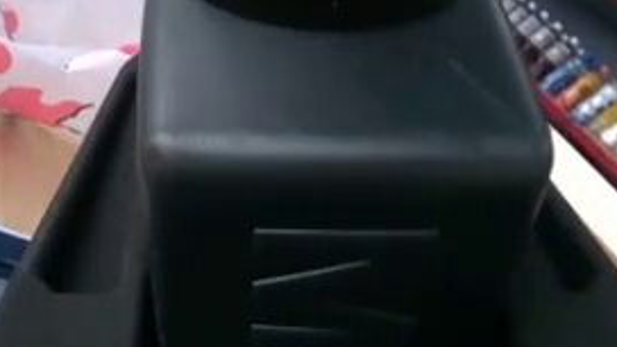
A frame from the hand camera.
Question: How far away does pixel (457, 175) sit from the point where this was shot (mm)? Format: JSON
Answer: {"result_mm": 66}

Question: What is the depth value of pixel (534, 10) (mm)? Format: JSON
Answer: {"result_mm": 2446}

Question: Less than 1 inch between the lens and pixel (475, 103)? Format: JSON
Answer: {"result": false}

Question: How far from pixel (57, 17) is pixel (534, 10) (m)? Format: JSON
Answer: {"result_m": 2.322}

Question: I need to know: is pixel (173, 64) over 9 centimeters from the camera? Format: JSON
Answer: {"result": false}

